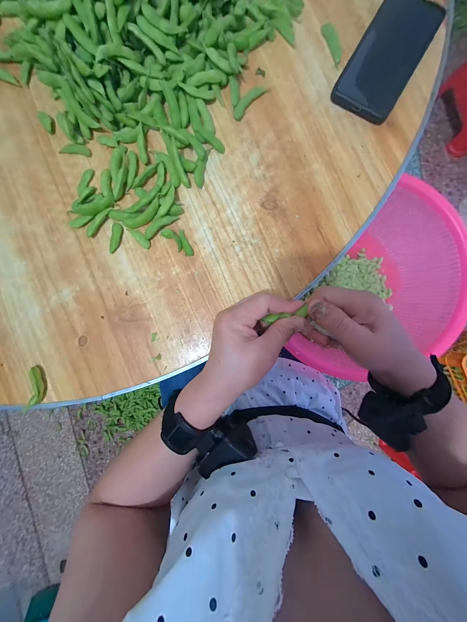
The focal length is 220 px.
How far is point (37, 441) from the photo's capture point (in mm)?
954

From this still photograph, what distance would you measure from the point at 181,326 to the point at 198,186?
18.3 cm

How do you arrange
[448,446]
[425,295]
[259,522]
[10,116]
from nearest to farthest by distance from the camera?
[259,522] → [448,446] → [10,116] → [425,295]

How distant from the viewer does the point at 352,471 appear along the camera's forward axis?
6.61 inches

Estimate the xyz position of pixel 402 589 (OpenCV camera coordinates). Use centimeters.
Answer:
(9.3, 15.3, 11.8)

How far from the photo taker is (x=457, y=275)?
41.1cm

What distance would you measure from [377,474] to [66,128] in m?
0.493

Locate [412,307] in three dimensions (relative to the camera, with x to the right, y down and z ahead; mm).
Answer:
(400, -9, 484)

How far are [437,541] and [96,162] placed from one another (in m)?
0.480

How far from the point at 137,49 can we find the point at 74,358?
0.402 metres

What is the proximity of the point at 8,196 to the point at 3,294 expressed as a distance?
132mm

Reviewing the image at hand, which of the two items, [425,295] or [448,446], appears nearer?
[448,446]

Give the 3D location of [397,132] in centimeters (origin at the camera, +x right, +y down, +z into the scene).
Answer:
(20.9, -22.8, 27.5)

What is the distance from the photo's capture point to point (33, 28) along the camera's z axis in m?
0.257

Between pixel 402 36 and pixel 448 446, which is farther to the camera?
pixel 402 36

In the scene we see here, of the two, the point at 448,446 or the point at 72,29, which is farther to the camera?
the point at 72,29

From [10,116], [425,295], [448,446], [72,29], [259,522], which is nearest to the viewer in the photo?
[259,522]

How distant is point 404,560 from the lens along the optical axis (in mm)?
126

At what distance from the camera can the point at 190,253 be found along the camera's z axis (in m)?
0.279

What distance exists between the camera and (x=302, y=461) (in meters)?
0.183

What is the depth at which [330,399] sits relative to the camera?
416mm

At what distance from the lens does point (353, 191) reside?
0.893 feet

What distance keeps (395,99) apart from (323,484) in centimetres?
42.8
